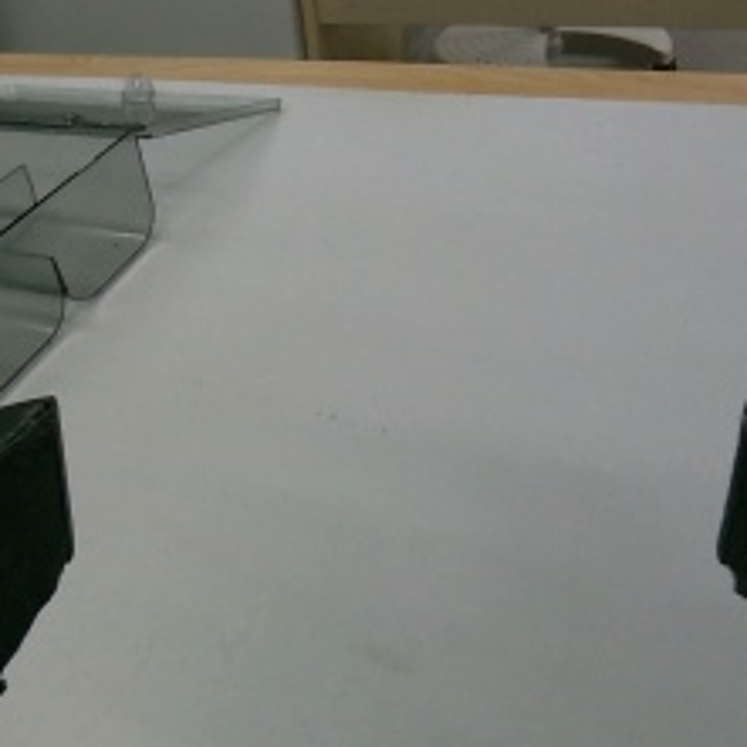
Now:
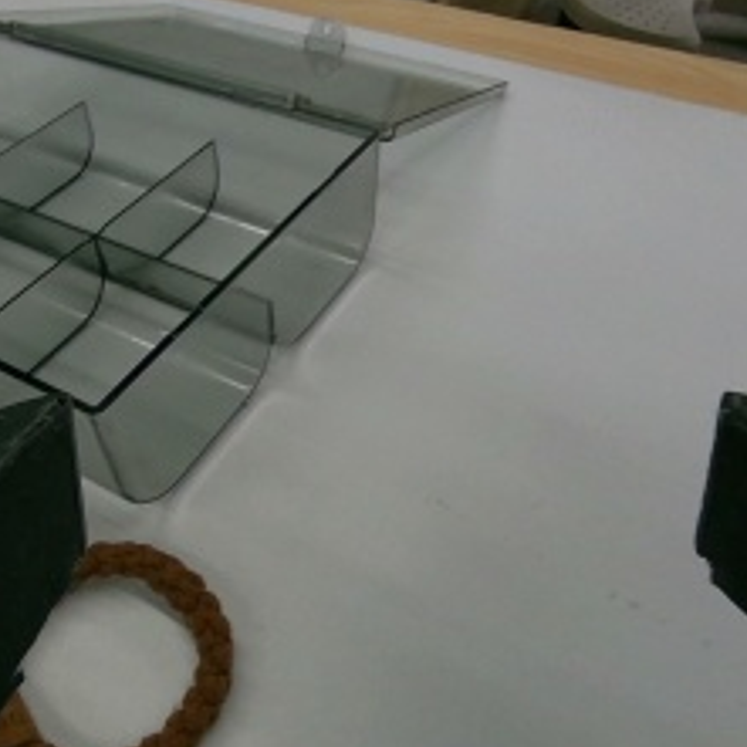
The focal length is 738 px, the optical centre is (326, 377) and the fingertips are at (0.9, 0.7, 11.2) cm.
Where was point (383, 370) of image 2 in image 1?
[164, 306]
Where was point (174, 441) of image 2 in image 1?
out of view
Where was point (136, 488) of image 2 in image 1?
out of view
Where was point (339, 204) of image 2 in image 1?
[107, 185]
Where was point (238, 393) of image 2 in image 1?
[41, 336]
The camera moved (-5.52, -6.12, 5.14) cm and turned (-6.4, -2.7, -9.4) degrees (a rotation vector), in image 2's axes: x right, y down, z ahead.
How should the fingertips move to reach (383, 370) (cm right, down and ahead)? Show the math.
Same point in image 1: (164, 306)
Lens distortion: small
With the camera's turn undone = (164, 306) rotated by (6.4, 2.7, 9.4) degrees = (218, 200)
Disparity in y = 200 - 370 = -170 px
Pixels from centre = 200 - 377 = -177 px
Depth = (focal length × move down - pixels from centre × move ahead) / disparity = (738 × (-6.12) - (-177) × 5.14) / (-170) = (-4516.56 - (-909.78)) / (-170) = -3606.78 / (-170) = 21.2 cm
Right of the camera = (x - centre x) × depth / focal length = (383 - 326) × 21.2 / 738 = 1.6 cm
Down from the camera = (y - centre y) × depth / focal length = (370 - 377) × 21.2 / 738 = -0.2 cm
Offset = (right, down, depth) - fingertips = (1.6, -0.2, 21.2) - (0.9, 0.7, 11.2) = (0.7, -0.9, 10.0) cm
Between the fingers? no
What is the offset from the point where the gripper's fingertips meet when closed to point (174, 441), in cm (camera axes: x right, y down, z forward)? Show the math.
Same point in image 1: out of view, so can't triangulate
Depth ≈ 17.3 cm
Right of the camera = (x - centre x) × depth / focal length = (174 - 326) × 17.3 / 738 = -3.6 cm
Down from the camera = (y - centre y) × depth / focal length = (441 - 377) × 17.3 / 738 = 1.5 cm
Offset = (right, down, depth) - fingertips = (-3.6, 1.5, 17.3) - (0.9, 0.7, 11.2) = (-4.5, 0.8, 6.1) cm
Between the fingers? no
